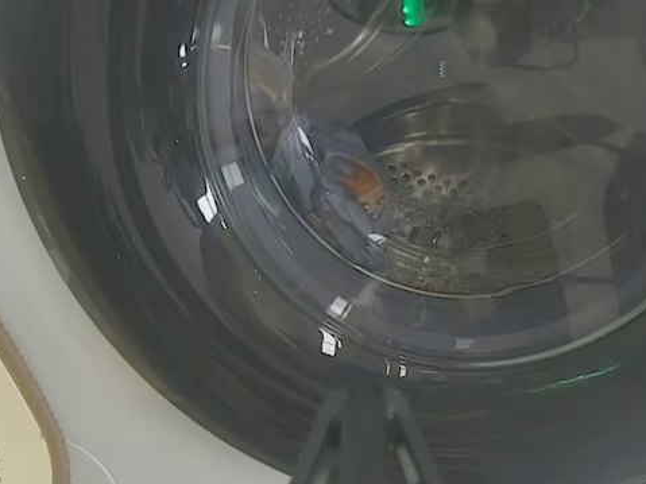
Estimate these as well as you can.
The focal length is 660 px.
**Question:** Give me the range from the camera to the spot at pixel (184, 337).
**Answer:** 40.7 cm

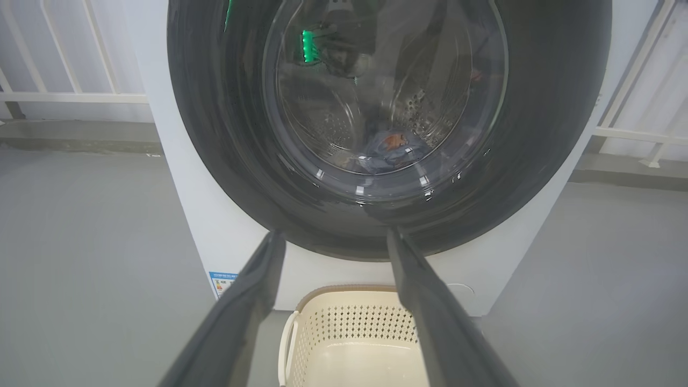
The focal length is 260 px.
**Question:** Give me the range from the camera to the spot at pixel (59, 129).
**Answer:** 108.9 cm

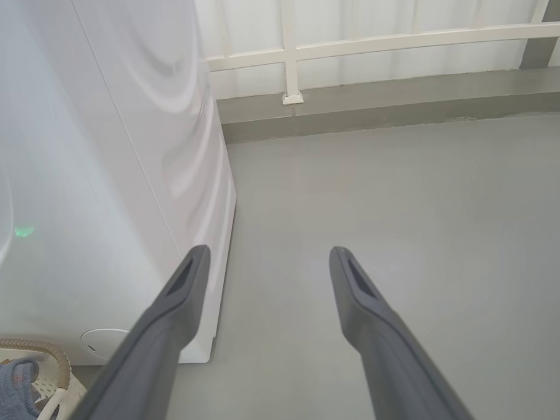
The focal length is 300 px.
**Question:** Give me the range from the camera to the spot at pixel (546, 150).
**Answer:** 85.4 cm

